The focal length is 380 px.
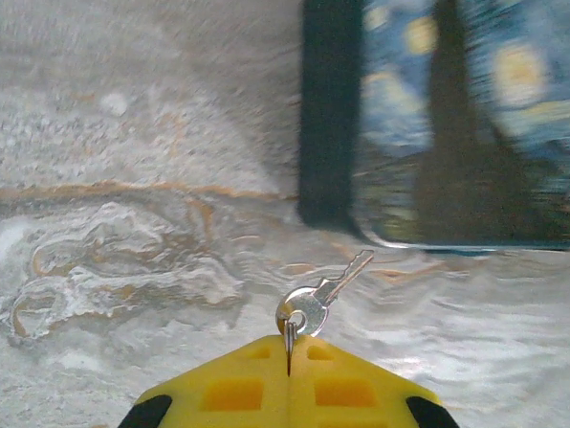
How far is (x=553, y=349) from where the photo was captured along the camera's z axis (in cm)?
23.0

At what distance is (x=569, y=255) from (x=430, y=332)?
10.7 centimetres

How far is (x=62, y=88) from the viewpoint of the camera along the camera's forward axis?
162 millimetres

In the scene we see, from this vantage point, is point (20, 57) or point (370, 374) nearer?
point (370, 374)

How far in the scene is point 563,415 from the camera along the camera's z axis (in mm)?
232

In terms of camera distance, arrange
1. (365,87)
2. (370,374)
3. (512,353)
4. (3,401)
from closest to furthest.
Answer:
1. (370,374)
2. (365,87)
3. (3,401)
4. (512,353)

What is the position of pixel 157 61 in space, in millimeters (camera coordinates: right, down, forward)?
(-59, -70, 172)

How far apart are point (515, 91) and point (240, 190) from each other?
0.118m

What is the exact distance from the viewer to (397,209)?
4.69 inches

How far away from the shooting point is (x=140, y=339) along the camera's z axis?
0.170m

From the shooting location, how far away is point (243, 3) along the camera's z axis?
181mm

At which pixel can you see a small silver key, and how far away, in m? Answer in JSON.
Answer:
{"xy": [304, 310], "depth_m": 0.097}

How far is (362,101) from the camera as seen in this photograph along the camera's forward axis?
0.382 feet

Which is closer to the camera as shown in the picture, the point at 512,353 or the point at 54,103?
the point at 54,103

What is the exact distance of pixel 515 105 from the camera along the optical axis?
0.427ft

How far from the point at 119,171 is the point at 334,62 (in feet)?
0.342

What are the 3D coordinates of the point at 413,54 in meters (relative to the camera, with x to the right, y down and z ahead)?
(0.041, -0.051, 0.120)

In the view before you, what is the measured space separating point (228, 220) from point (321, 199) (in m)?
0.052
